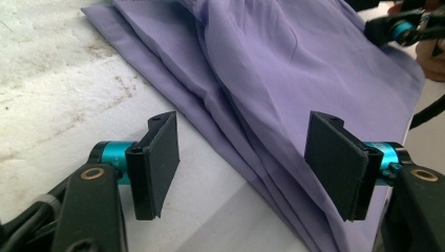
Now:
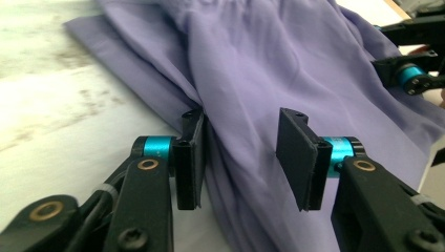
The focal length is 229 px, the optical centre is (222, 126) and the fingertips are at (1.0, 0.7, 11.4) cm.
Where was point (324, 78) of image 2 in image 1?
[319, 51]
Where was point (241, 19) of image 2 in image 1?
[244, 3]
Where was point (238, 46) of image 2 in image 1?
[244, 28]
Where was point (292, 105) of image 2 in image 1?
[296, 76]
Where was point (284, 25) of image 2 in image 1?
[281, 6]
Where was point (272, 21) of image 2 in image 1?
[271, 4]
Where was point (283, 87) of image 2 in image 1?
[286, 61]
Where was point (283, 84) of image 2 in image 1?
[286, 58]
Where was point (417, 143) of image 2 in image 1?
[403, 101]
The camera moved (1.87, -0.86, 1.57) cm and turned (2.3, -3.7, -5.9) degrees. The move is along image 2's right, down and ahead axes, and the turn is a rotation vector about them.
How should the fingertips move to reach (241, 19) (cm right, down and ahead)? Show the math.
Match in image 1: (244, 3)
Lens distortion: small
With the camera's turn undone = (244, 3) rotated by (-2.3, 3.7, 5.9) degrees = (270, 17)
Parallax in x = 270 - 241 = 29 px
Pixels from centre = 270 - 222 = 48 px
Depth = (focal length · move right - pixels from centre · move ahead) / parallax = (229 · 1.87 - 48 · 1.57) / 29 = (428.23 - 75.36) / 29 = 352.87 / 29 = 12.2 cm
Right of the camera = (x - centre x) · depth / focal length = (241 - 222) · 12.2 / 229 = 1.0 cm
Down from the camera = (y - centre y) · depth / focal length = (19 - 126) · 12.2 / 229 = -5.7 cm
Offset = (right, down, depth) - fingertips = (1.0, -5.7, 12.2) - (1.0, 0.7, 11.4) = (0.0, -6.4, 0.8) cm
Between the fingers? no
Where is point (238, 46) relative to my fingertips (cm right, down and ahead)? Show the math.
Match in image 1: (244, 28)
Lens distortion: small
With the camera's turn undone = (244, 28) rotated by (-2.3, 3.7, 5.9) degrees = (268, 41)
Parallax in x = 268 - 238 = 30 px
Pixels from centre = 268 - 222 = 46 px
Depth = (focal length · move right - pixels from centre · move ahead) / parallax = (229 · 1.87 - 46 · 1.57) / 30 = (428.23 - 72.22) / 30 = 356.01 / 30 = 11.9 cm
Right of the camera = (x - centre x) · depth / focal length = (238 - 222) · 11.9 / 229 = 0.8 cm
Down from the camera = (y - centre y) · depth / focal length = (46 - 126) · 11.9 / 229 = -4.2 cm
Offset = (right, down, depth) - fingertips = (0.8, -4.2, 11.9) - (1.0, 0.7, 11.4) = (-0.2, -4.9, 0.5) cm
Between the fingers? no
